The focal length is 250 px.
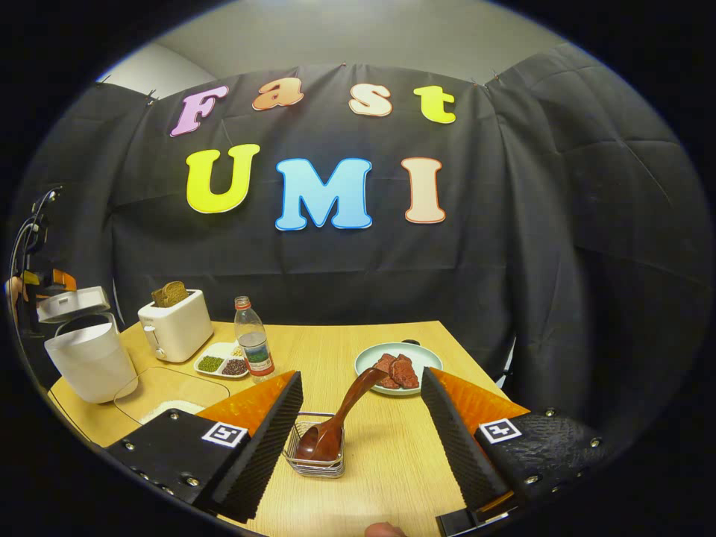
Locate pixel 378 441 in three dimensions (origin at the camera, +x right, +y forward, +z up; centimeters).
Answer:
(3.2, 29.1, -31.6)

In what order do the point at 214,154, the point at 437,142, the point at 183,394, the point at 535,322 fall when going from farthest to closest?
the point at 437,142
the point at 214,154
the point at 535,322
the point at 183,394

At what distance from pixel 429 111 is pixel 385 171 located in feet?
1.535

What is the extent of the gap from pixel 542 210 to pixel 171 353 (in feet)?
4.021

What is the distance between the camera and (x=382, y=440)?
0.961 ft

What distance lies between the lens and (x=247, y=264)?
2.925 feet

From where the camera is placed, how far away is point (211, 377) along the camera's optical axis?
0.441m

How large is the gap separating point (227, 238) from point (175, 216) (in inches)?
11.79

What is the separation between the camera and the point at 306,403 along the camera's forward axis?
39.3cm

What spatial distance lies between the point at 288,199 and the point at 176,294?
0.570 metres

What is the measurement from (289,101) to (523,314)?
4.437 ft

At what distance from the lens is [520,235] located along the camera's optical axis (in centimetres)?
69.6

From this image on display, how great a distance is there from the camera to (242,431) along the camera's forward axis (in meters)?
0.061

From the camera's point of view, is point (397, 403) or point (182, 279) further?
point (182, 279)

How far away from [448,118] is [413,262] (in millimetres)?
831

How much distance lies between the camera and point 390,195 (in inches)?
36.00

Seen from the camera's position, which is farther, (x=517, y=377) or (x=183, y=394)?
(x=517, y=377)

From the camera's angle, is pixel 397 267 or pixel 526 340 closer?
pixel 526 340

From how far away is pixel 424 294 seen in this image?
0.957 meters

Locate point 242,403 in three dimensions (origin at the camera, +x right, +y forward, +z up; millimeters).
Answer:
(-56, 88, -74)

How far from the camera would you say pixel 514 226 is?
2.432 ft

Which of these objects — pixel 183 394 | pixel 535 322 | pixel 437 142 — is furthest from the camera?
pixel 437 142

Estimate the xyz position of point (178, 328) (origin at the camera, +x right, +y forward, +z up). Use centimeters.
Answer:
(-47.0, 48.0, -17.5)
